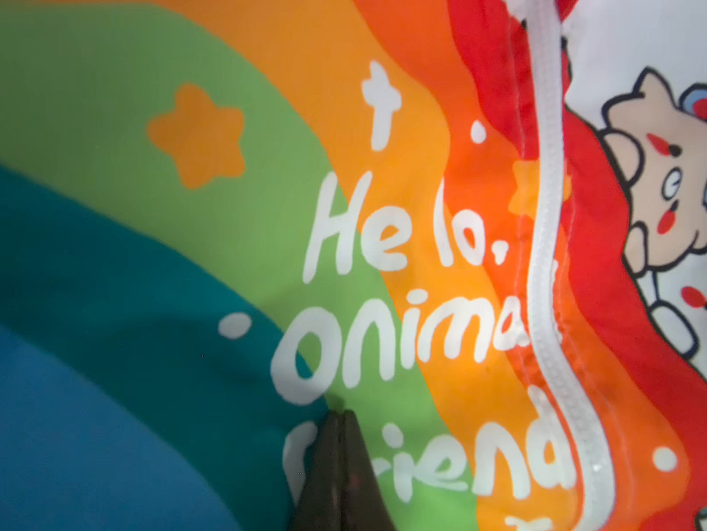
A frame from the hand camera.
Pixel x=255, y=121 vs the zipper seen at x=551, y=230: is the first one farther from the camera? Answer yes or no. no
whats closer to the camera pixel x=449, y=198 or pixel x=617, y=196 pixel x=449, y=198
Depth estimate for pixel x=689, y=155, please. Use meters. about 0.131 metres
